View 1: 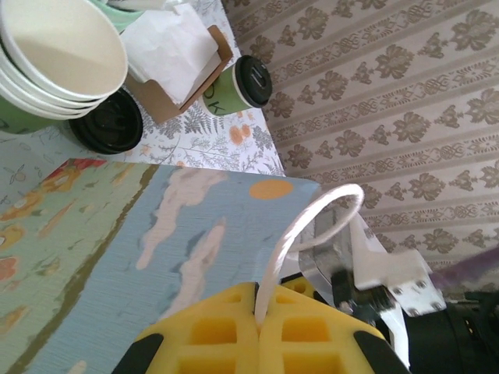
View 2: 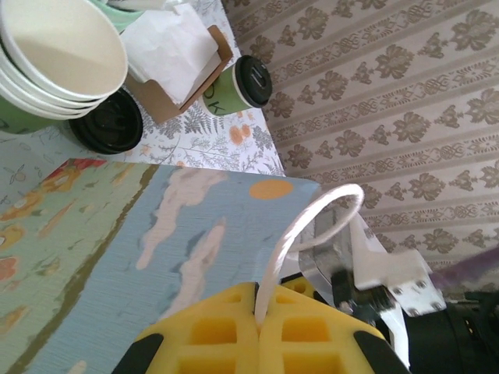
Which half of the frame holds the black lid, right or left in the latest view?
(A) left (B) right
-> (A)
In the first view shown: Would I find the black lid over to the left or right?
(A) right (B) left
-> (B)
